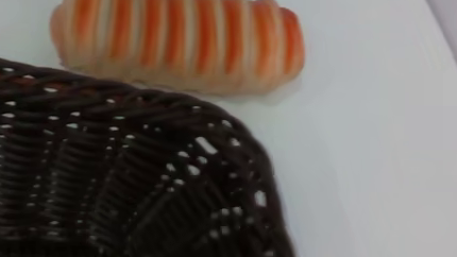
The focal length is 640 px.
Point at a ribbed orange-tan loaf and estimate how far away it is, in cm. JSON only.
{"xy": [208, 43], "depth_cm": 34.1}
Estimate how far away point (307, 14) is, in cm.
43.2
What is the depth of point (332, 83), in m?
0.403
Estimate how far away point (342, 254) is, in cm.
33.7
